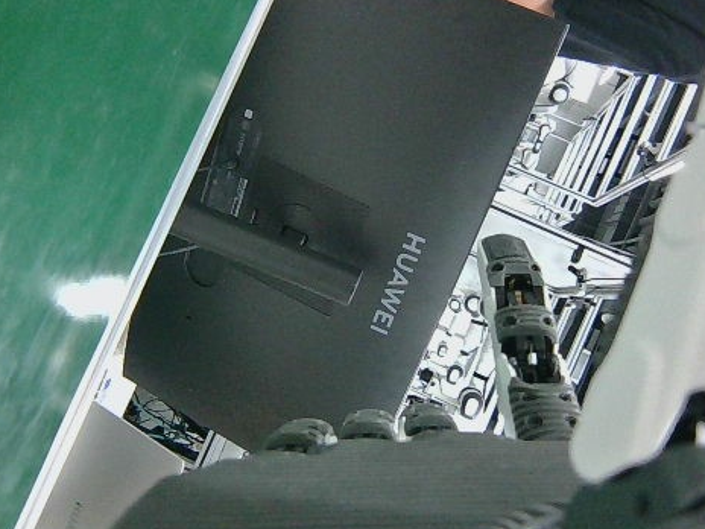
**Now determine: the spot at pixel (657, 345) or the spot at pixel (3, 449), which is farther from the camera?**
the spot at pixel (3, 449)

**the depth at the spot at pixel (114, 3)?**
~21.5 centimetres

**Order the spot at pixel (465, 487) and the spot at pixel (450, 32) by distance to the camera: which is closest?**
the spot at pixel (465, 487)

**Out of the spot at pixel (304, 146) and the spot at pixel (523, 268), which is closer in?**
the spot at pixel (523, 268)

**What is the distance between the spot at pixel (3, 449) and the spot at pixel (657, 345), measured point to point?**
~25.7 centimetres

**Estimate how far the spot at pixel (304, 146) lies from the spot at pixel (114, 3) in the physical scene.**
~44.9 centimetres

